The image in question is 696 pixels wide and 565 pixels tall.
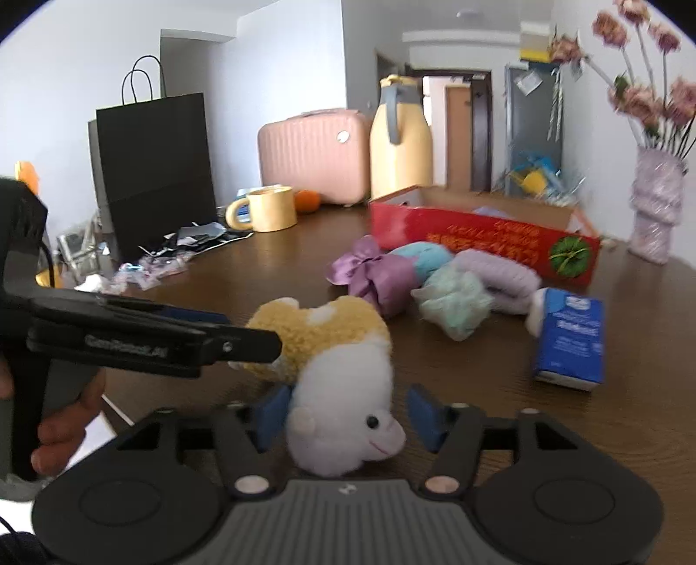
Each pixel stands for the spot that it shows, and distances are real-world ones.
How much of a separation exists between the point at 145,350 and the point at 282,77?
350.8cm

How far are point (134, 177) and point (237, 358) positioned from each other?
577mm

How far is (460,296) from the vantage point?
9.81 inches

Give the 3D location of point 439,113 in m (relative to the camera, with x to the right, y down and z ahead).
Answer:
(1.428, -3.111, 4.227)

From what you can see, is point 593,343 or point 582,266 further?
point 582,266

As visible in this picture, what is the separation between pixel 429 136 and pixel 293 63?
2.91 meters

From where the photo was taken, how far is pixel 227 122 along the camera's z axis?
3138 mm

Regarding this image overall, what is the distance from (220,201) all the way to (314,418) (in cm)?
420.4

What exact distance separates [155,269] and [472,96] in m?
4.92

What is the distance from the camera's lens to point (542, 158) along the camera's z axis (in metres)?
2.10

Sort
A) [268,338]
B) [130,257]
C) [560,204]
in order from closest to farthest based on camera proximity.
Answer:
[268,338], [130,257], [560,204]

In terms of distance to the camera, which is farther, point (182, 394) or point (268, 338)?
point (182, 394)

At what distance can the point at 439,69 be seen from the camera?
11.781 ft

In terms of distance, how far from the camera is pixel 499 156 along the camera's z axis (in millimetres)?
3823

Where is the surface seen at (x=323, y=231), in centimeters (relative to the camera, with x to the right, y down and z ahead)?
(-4.6, -15.1, 59.0)

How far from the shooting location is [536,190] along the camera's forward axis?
7.375 feet

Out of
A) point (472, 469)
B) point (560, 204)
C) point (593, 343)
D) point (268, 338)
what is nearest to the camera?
point (472, 469)

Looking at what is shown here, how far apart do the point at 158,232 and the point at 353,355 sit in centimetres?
60.1

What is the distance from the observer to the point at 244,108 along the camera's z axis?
116.53 inches

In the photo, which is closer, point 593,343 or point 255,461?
point 255,461

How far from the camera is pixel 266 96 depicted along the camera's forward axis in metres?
2.79

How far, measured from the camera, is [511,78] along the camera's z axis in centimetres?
214.2

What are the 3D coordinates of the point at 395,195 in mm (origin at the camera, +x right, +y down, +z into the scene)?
(81, -201, 525)
